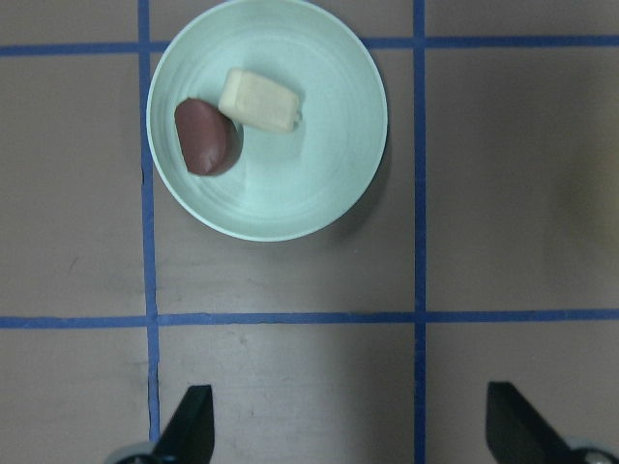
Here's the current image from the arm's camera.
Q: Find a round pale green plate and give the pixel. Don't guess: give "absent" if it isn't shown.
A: (319,183)
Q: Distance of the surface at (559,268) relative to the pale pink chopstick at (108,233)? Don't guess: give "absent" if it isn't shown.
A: absent
